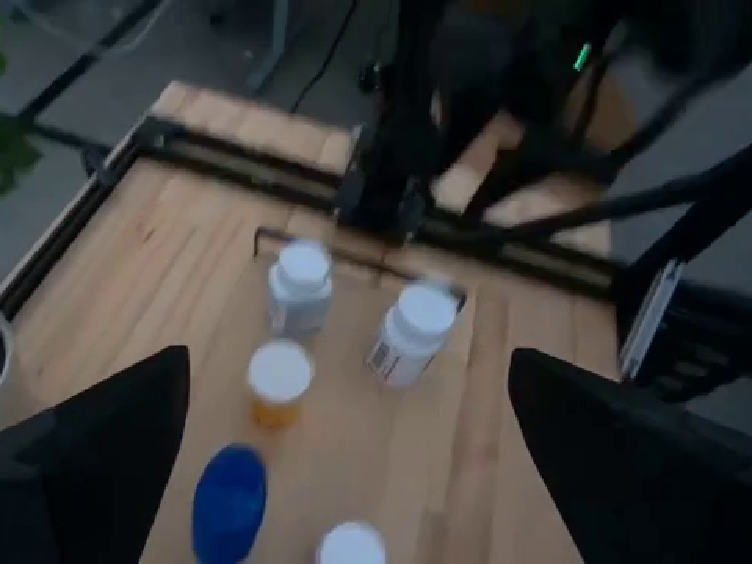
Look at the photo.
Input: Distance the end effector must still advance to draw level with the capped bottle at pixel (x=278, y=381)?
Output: 21.2 cm
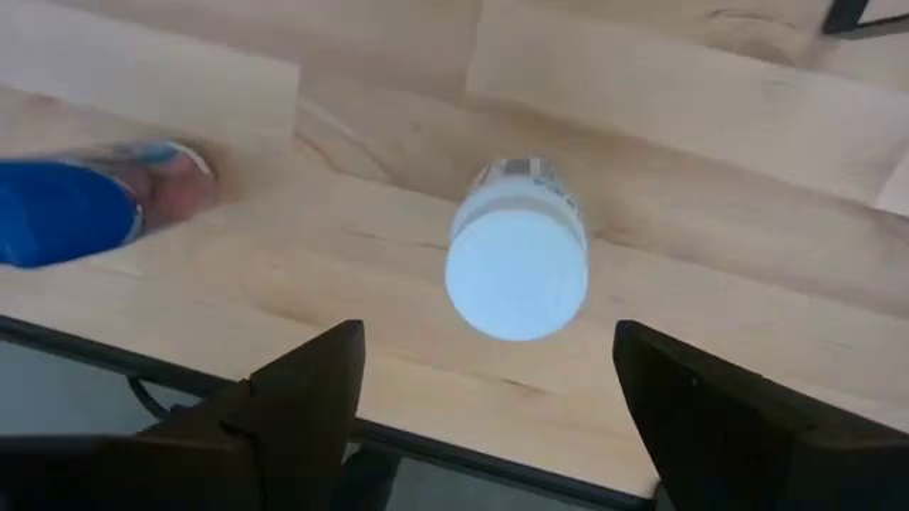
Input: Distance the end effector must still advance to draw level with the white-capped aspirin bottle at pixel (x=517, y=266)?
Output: 3.4 cm
